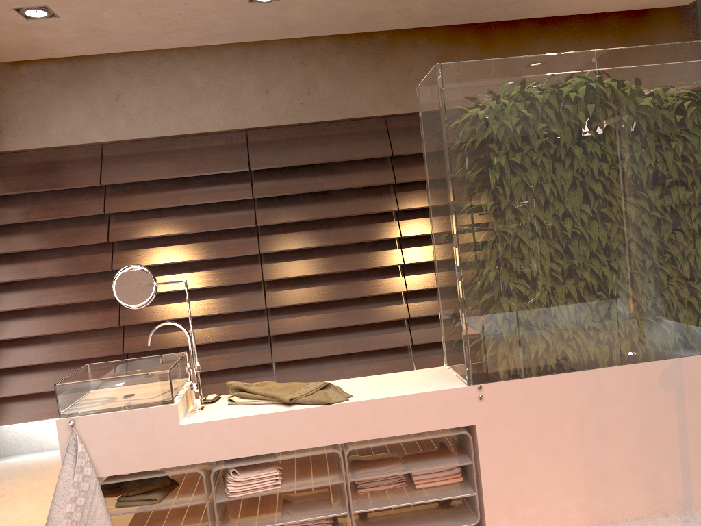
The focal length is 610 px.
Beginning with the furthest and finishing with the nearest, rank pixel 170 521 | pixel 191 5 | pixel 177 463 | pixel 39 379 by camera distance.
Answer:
1. pixel 39 379
2. pixel 191 5
3. pixel 170 521
4. pixel 177 463

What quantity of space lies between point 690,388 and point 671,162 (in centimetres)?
88

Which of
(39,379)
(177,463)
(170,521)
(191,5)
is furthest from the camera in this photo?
(39,379)

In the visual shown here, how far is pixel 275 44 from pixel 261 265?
1.53m

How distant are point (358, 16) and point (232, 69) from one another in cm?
99

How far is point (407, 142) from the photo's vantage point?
423cm

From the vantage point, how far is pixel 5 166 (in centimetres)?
405

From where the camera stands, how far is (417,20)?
12.6 ft

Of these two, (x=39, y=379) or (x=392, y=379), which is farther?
(x=39, y=379)

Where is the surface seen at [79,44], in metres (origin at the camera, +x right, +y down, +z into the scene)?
(-1.60, -1.30, 3.60)

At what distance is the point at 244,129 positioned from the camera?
4204mm

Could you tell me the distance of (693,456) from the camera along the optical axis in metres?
2.38

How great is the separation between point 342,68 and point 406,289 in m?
1.60

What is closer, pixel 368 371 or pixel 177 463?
pixel 177 463

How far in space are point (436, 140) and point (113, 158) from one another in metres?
2.64

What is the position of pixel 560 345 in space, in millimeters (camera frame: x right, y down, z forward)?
(798, 314, 2309)

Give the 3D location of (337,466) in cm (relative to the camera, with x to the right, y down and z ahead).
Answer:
(-5, 81, 241)

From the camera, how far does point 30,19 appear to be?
10.3ft

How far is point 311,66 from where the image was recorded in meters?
4.18

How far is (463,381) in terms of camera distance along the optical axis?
7.69 ft

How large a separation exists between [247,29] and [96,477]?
2.65m

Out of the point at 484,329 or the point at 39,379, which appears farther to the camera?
the point at 39,379

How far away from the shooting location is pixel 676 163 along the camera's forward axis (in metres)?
2.32
